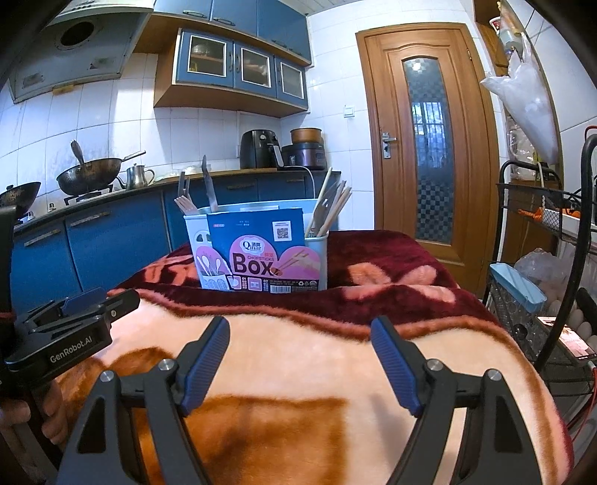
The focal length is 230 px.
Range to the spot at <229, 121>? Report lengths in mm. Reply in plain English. Seen from the camera, the spot at <229, 121> lies at a depth of 1348 mm.
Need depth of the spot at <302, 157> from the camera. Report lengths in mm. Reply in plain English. The spot at <302, 157> appears at a camera distance of 1441 mm.
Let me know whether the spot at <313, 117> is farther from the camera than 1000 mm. yes
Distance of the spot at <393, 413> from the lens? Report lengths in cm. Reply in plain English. In camera coordinates, the spot at <393, 413> has a depth of 11.3 cm.
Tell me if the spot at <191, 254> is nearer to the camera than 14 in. no
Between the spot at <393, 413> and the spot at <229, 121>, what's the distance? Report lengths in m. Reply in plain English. A straight line from the spot at <393, 413> to the spot at <229, 121> would be 1.720 m long.
